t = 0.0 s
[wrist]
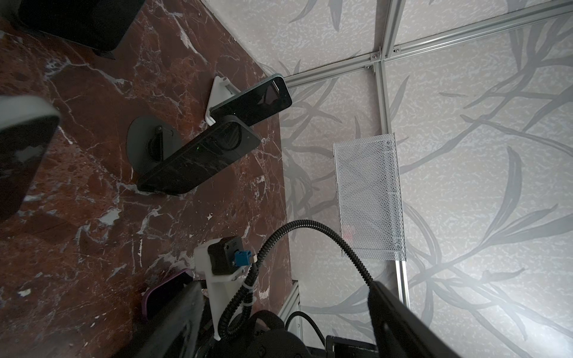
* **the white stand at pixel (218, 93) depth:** 0.412 m
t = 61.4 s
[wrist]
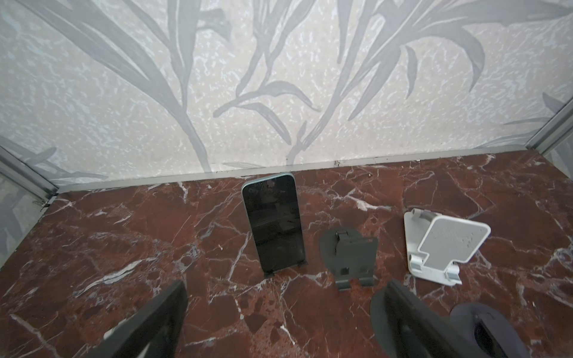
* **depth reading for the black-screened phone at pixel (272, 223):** 0.278 m
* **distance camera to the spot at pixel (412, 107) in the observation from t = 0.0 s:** 0.659 m
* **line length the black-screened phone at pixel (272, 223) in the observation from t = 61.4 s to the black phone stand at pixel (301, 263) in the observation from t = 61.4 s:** 0.089 m
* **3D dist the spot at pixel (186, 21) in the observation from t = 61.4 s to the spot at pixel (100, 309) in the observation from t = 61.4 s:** 0.429 m
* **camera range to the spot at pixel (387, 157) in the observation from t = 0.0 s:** 0.610 m
